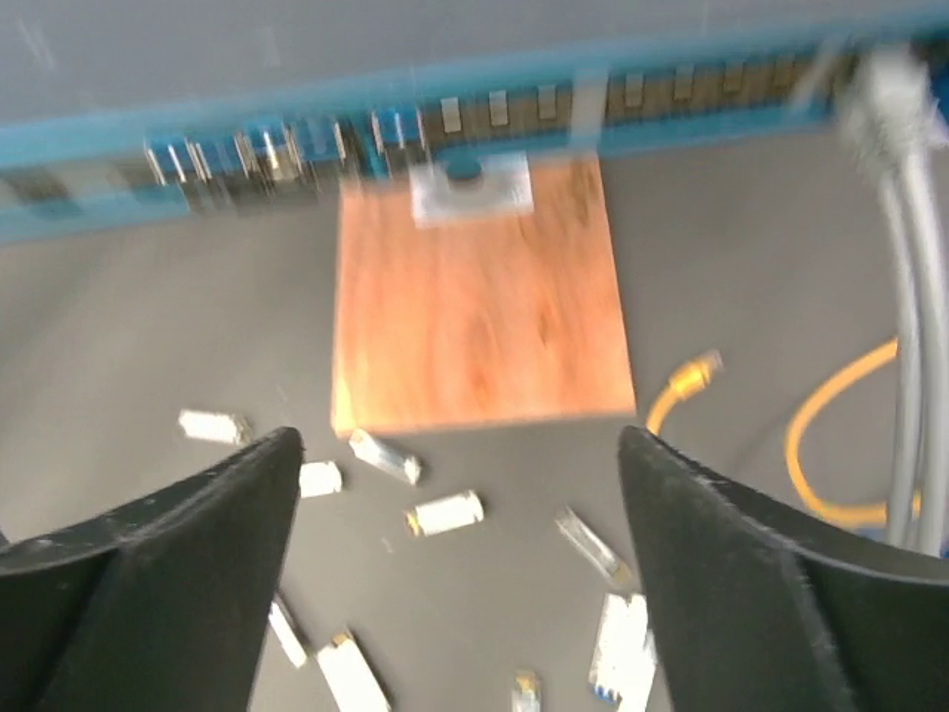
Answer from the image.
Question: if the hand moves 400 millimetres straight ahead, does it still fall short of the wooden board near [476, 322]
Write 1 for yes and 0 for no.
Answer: 0

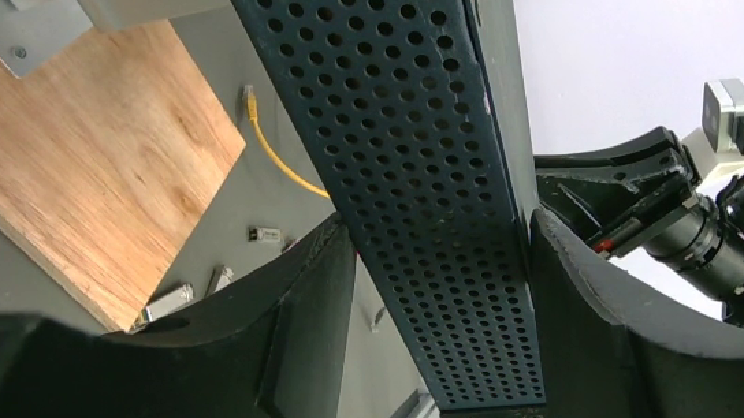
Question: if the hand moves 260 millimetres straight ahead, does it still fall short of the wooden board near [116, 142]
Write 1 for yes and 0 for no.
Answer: 0

